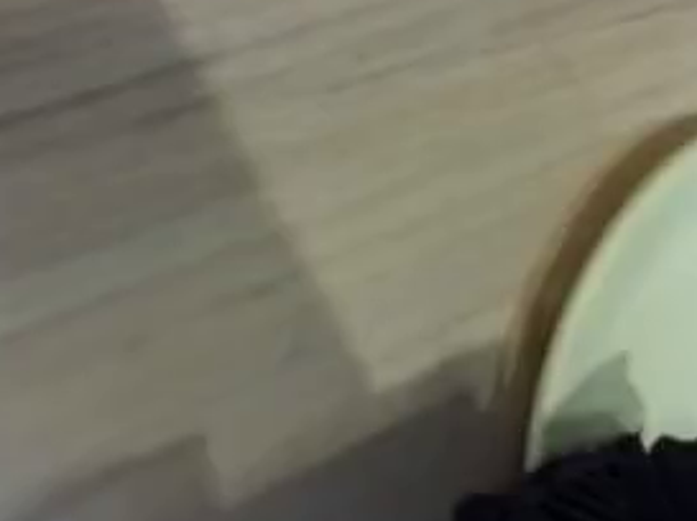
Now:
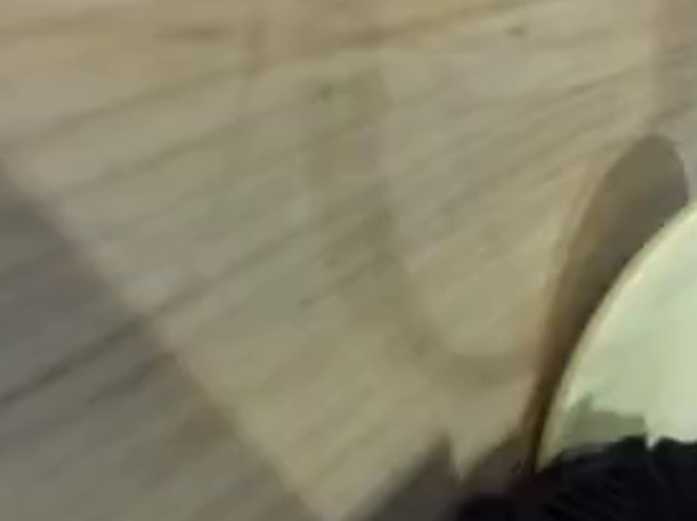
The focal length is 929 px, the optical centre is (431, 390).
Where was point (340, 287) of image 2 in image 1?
[385, 77]
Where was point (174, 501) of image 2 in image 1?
[211, 228]
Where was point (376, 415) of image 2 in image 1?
[423, 207]
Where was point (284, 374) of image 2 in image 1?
[322, 143]
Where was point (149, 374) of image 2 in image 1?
[188, 112]
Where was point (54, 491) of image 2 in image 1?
[103, 188]
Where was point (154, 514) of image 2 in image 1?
[192, 233]
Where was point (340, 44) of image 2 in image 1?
out of view
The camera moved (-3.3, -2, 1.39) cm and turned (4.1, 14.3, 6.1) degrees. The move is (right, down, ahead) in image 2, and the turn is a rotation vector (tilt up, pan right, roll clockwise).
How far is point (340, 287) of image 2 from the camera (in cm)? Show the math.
In image 1: (385, 77)
Lens distortion: small
Corrected for the turn = (385, 77) rotated by (-4.1, -14.3, -6.1) degrees = (117, 156)
Parallax in x = 117 - 340 = -223 px
Pixels from centre = 117 - 431 = -314 px
Depth = (focal length * move right - pixels from centre * move ahead) / parallax = (929 * (-3.3) - (-314) * 1.39) / (-223) = (-3065.7 - (-436.46)) / (-223) = -2629.24 / (-223) = 11.8 cm
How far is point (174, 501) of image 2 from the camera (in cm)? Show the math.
In image 1: (211, 228)
Lens distortion: small
Corrected for the turn = (211, 228) rotated by (-4.1, -14.3, -6.1) degrees = (-66, 323)
Parallax in x = -66 - 174 = -240 px
Pixels from centre = -66 - 431 = -497 px
Depth = (focal length * move right - pixels from centre * move ahead) / parallax = (929 * (-3.3) - (-497) * 1.39) / (-240) = (-3065.7 - (-690.83)) / (-240) = -2374.87 / (-240) = 9.9 cm
